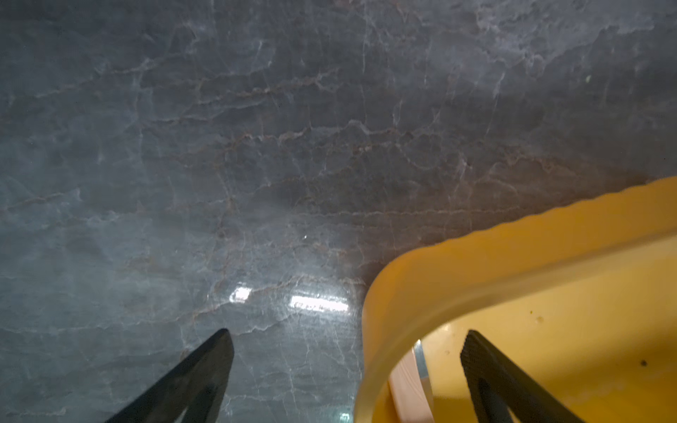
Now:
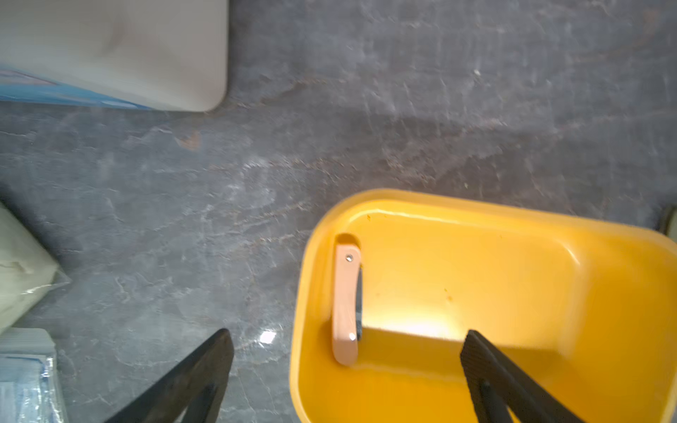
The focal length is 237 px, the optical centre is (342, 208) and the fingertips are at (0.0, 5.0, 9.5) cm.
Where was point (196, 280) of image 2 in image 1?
[129, 200]
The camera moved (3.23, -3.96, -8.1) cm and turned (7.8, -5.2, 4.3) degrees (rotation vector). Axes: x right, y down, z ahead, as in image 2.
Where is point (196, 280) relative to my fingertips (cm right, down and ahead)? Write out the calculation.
In image 1: (129, 200)
Lens distortion: small, but non-square pixels can throw off triangulation
Depth by eye ≈ 21.1 cm
Right of the camera ≈ -13.0 cm
Down from the camera ≈ 6.0 cm
Offset = (right, down, depth) - fingertips = (-13.0, 6.0, 21.1) - (0.0, 5.0, 9.5) = (-13.0, 1.0, 11.6) cm
If I closed now, would that point be between the fingertips? no
